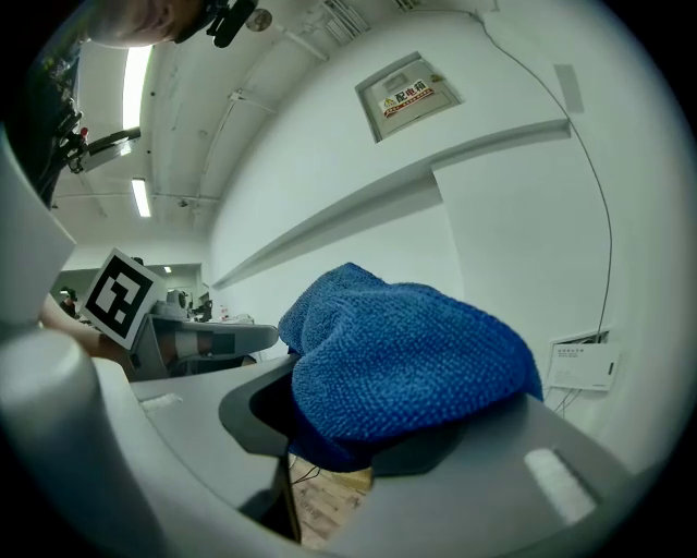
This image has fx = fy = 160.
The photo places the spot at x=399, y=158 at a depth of 62.1 cm.
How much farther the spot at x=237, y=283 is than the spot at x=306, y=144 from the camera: 146.4 cm.
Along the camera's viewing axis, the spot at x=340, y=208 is 94.7 cm out.
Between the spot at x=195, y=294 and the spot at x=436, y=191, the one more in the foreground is the spot at x=436, y=191.
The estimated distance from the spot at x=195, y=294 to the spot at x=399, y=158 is 572.2 cm.
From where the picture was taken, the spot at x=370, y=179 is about 71.7 cm away.
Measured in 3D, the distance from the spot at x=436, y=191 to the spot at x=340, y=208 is 53.7 cm.
